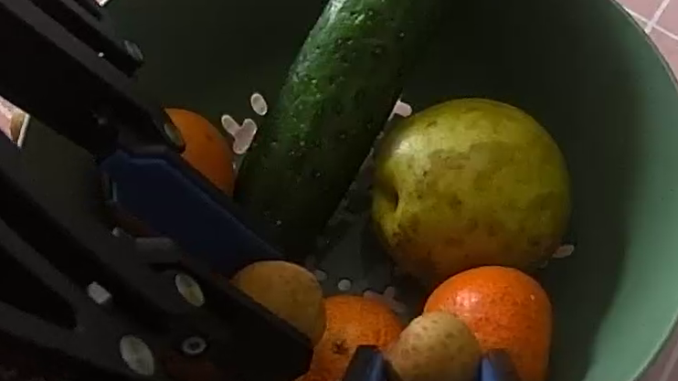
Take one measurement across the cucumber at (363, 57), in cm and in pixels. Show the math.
Real span ≈ 3.3 cm
Endpoints: (312, 29), (403, 79)
Apparent span = √((403 - 312)² + (79 - 29)²) = 104 px
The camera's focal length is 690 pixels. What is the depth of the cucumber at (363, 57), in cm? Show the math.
Depth = focal length × real span / apparent span = 690 × 3.3 / 104 = 21.9 cm
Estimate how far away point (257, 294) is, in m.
0.16
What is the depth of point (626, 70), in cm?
21.0
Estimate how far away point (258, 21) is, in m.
0.24
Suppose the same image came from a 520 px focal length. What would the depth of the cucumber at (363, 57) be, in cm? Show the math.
Depth = focal length × real span / apparent span = 520 × 3.3 / 104 = 16.5 cm
